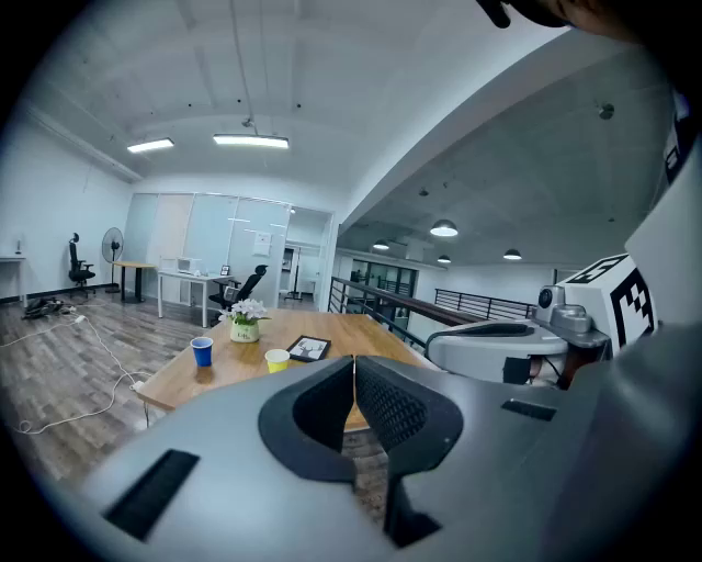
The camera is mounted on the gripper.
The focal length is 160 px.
[request] Where along the depth axis is the spot at pixel (x=267, y=166), counting from the camera? Round it.
[reply] around 10 feet
[request] Calculate the distance from the spot at pixel (x=284, y=167) to the spot at pixel (x=250, y=150). Round it.
[reply] around 3 feet
[request] Depth reading at the spot at pixel (x=226, y=235)? Round it.
[reply] around 9 feet
[request] please estimate depth for the spot at pixel (x=284, y=167)
Round it.
[reply] around 10 feet
[request] Tell me the distance from the camera to the spot at pixel (x=269, y=313). Round it.
[reply] around 3 feet
